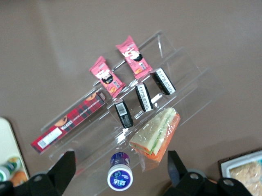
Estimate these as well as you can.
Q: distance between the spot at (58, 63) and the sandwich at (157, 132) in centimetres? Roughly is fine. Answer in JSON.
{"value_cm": 40}
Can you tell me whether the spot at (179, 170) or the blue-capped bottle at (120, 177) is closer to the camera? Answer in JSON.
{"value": "spot at (179, 170)"}
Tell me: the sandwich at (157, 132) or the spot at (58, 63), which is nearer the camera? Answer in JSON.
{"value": "sandwich at (157, 132)"}
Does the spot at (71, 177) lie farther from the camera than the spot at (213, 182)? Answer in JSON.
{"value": true}
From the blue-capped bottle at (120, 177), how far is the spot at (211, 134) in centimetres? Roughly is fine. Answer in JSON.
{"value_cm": 41}
